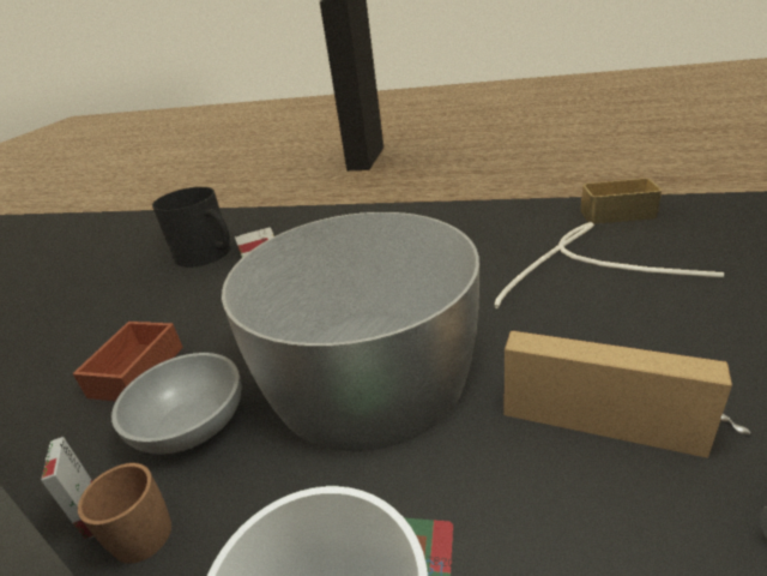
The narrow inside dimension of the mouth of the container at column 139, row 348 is 5 centimeters.
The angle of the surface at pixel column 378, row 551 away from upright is 1°.
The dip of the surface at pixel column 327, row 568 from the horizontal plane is 88°.
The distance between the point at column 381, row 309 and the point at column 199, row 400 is 20 centimeters.
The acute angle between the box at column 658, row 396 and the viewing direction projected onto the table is 63°.
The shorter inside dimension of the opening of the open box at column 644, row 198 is 4 centimeters.
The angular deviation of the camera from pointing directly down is 58°.
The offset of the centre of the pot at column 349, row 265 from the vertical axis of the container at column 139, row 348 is 24 centimeters.
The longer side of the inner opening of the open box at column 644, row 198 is 8 centimeters.
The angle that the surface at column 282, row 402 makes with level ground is 82°.
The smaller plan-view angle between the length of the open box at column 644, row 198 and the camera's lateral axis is 3°.
